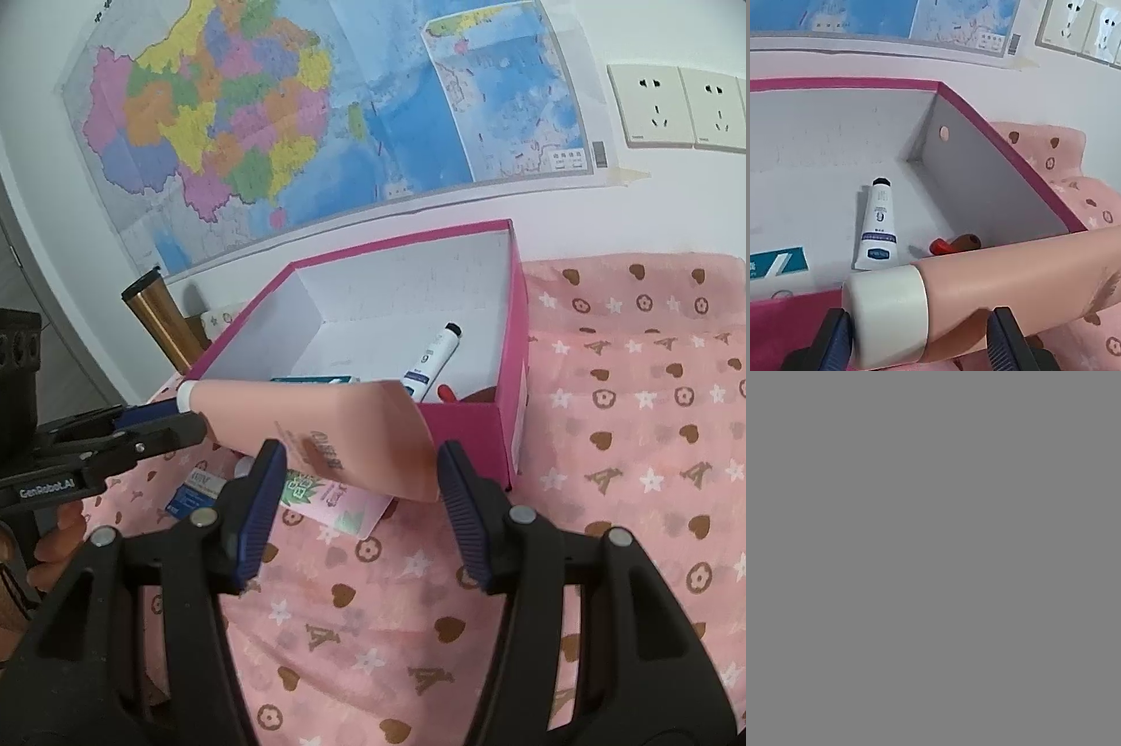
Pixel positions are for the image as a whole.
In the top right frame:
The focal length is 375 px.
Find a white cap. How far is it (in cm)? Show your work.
Pixel: (888, 316)
Opposite edges: (852, 322), (927, 310)
Size in the image = √((927 − 852)² + (322 − 310)²) = 76 px
Physical size ≈ 2.4 cm
Distance = focal length × physical size ÷ size in the image = 375 × 2.4 ÷ 76 = 11.8 cm
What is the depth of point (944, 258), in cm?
12.7
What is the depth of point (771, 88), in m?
0.308
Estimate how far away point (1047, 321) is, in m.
0.146
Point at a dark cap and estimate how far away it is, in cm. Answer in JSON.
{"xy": [881, 181], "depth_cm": 36.2}
